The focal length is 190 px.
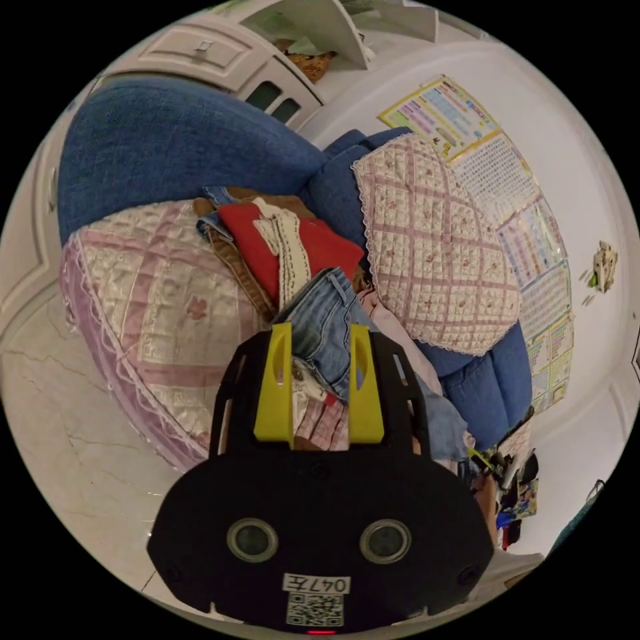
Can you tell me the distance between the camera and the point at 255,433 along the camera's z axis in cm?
6.1

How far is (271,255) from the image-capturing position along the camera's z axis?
0.266 m

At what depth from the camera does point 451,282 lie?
534 mm

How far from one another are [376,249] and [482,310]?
468mm

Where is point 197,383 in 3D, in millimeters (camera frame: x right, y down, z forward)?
(-130, 59, 164)

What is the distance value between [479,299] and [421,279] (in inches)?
10.10

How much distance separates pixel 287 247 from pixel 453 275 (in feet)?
1.800

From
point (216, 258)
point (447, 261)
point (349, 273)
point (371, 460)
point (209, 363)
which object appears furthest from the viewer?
point (447, 261)

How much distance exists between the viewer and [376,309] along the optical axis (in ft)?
1.751

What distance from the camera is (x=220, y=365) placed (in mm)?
188

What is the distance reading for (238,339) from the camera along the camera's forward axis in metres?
0.217

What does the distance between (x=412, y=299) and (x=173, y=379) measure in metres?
0.629

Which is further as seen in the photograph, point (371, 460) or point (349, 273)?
point (349, 273)

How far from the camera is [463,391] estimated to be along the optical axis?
70.5 cm

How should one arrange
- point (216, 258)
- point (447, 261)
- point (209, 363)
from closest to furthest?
point (209, 363) < point (216, 258) < point (447, 261)

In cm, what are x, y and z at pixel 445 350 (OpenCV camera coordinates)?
(47.0, 9.3, 63.2)

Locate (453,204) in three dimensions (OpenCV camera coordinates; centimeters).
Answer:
(44.1, -41.2, 46.6)

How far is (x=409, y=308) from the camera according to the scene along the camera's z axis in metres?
0.591

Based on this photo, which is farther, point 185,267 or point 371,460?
point 185,267

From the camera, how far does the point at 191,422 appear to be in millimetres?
147

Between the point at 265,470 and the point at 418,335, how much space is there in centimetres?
68.8

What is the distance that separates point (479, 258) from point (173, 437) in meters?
0.862
